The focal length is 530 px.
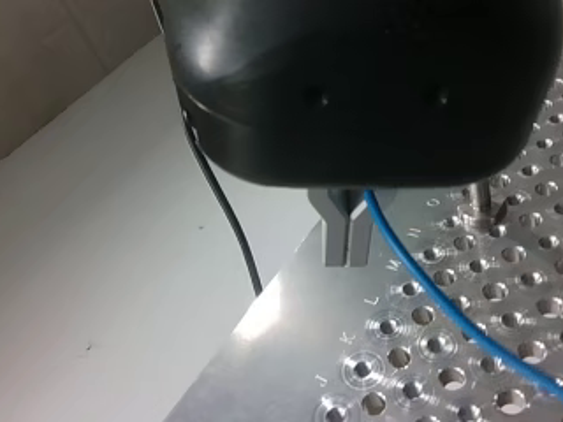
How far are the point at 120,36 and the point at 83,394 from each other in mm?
1867

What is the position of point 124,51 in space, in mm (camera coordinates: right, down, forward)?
(-736, -745, 2578)

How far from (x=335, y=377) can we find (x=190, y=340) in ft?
3.342

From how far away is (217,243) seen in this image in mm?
1378

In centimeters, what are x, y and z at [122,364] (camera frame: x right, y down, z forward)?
(-34.9, 33.9, 118.5)

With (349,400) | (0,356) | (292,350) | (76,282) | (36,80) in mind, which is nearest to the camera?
(349,400)

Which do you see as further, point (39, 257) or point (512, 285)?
point (39, 257)

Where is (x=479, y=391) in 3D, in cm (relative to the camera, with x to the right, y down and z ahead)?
(6.6, 6.0, 17.5)

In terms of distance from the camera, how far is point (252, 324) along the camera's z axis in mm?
228

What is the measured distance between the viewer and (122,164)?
186.2 cm

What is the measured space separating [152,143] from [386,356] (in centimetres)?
180.3

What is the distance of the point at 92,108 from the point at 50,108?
0.637ft

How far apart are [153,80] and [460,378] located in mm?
2317

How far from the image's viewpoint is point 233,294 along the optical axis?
4.017 feet

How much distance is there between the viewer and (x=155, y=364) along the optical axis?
45.36 inches

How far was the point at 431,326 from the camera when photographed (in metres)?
0.198

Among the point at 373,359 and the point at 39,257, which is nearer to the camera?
the point at 373,359

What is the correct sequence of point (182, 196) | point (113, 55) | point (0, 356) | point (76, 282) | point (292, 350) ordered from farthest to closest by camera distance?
point (113, 55) → point (182, 196) → point (76, 282) → point (0, 356) → point (292, 350)

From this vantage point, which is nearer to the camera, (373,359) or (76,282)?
(373,359)

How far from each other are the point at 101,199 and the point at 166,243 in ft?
1.336

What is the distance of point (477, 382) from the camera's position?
0.580 feet

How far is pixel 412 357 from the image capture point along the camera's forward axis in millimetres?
192

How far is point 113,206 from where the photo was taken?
1.681m
